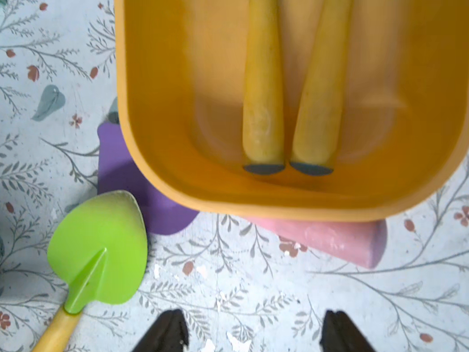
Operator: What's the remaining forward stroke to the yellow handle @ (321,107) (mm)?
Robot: 93 millimeters
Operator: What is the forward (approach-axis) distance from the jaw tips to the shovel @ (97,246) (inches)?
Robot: 4.4 inches
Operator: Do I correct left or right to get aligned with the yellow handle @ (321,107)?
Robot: right
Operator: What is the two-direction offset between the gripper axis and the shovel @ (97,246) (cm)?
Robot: left 12.2 centimeters, down 7.2 centimeters
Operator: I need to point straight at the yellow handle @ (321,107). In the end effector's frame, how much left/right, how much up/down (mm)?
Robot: right 33 millimeters, up 37 millimeters
